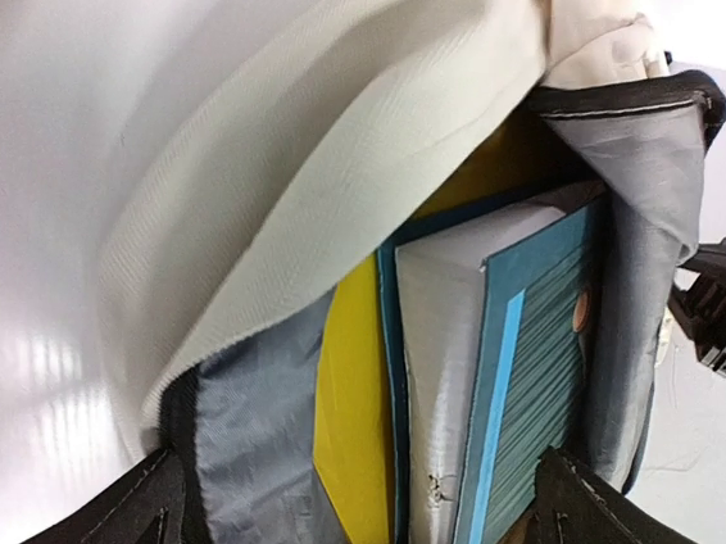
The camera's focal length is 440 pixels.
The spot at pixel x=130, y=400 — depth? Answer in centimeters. 10.1 cm from the camera.
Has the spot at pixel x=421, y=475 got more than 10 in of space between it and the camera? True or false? false
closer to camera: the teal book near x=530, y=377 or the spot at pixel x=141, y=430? The closer one is the spot at pixel x=141, y=430.
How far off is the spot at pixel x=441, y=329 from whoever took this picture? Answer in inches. 5.1 in.
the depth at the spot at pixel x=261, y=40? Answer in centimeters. The camera is 10.5 cm from the spot at pixel x=261, y=40.
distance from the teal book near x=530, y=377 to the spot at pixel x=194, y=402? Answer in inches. The distance is about 4.8 in.
